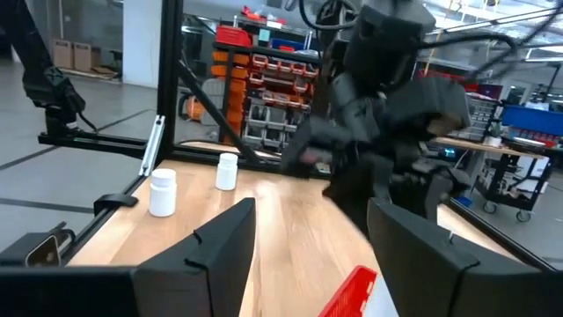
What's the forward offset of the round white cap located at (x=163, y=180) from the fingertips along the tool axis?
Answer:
310 mm
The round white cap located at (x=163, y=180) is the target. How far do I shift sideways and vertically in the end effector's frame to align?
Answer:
Left: 199 mm / down: 129 mm
